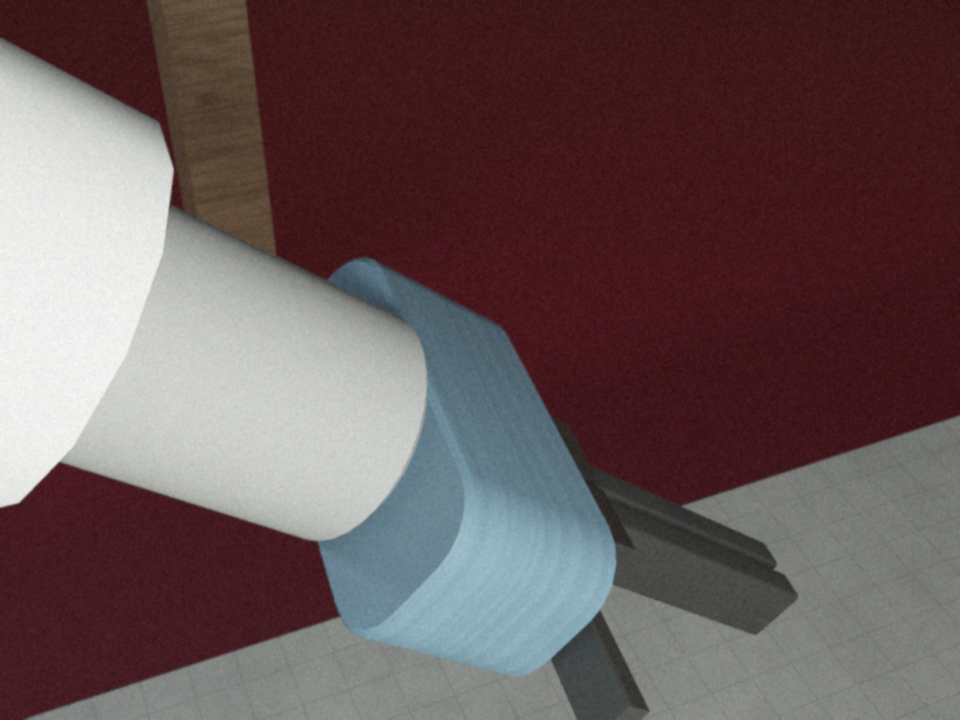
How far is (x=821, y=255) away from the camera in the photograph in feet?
8.271

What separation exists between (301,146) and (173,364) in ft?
8.876

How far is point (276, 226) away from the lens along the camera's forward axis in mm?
2577

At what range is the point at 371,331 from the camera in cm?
23.2

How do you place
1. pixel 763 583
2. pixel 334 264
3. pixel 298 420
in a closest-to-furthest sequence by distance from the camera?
pixel 298 420 → pixel 763 583 → pixel 334 264

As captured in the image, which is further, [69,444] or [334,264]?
[334,264]

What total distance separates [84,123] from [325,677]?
0.570 m

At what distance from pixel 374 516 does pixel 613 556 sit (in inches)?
1.96

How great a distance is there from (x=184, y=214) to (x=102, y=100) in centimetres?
2.6

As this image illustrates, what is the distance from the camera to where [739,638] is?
2.402 feet

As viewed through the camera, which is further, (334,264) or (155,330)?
(334,264)

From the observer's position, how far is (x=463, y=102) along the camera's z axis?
3.003 metres

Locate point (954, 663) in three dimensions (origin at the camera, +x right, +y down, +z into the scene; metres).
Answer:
(0.287, 0.183, 0.720)

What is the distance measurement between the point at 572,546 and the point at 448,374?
1.77 inches

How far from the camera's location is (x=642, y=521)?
299mm

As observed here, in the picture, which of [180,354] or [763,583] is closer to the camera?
[180,354]

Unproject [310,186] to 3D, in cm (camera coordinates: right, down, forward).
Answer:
(-38.4, -39.3, 269.9)

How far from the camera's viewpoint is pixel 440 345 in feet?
0.858

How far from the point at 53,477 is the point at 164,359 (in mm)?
1936

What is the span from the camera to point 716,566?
0.313 meters

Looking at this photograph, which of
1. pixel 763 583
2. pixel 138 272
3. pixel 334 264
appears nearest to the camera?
pixel 138 272

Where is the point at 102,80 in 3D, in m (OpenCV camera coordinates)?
(-0.972, -0.719, 3.067)

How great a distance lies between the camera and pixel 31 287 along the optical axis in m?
0.172
